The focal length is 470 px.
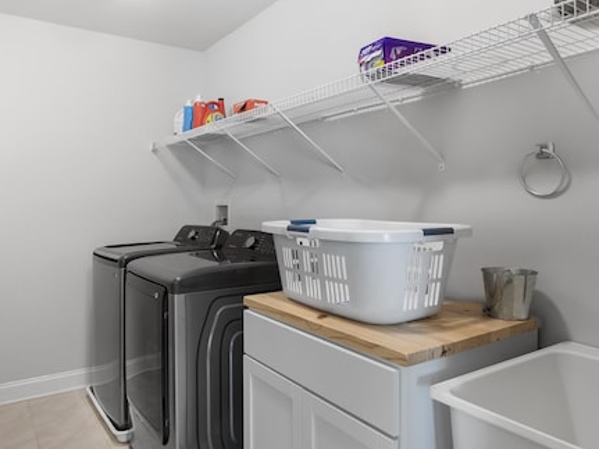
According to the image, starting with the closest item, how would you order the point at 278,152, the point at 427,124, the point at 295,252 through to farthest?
the point at 295,252 < the point at 427,124 < the point at 278,152

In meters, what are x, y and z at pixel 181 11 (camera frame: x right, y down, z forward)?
(-0.71, -1.29, 2.84)

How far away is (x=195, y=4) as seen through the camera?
2.75 m

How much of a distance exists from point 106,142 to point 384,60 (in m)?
2.30

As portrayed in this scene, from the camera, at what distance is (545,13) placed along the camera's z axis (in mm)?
1046

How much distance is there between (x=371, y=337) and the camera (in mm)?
1199

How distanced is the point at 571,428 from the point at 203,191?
286 centimetres

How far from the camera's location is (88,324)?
318 centimetres

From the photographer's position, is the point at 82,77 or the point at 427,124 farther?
the point at 82,77

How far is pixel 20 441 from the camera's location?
8.11ft

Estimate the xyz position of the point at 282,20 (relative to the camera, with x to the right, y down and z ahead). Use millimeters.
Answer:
(-94, -1156, 2653)

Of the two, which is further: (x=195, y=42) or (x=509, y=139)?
(x=195, y=42)

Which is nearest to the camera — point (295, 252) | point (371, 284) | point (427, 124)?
point (371, 284)

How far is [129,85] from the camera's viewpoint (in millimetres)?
3290

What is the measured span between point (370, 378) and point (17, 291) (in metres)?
2.62

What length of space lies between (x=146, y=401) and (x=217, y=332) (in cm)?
49

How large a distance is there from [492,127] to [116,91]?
259cm

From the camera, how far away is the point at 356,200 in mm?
2169

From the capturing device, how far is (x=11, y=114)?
9.49 feet

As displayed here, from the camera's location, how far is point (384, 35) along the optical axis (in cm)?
199

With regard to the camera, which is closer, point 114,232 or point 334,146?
point 334,146

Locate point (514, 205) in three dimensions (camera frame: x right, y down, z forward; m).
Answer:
(0.70, -0.06, 1.53)

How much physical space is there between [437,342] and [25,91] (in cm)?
291
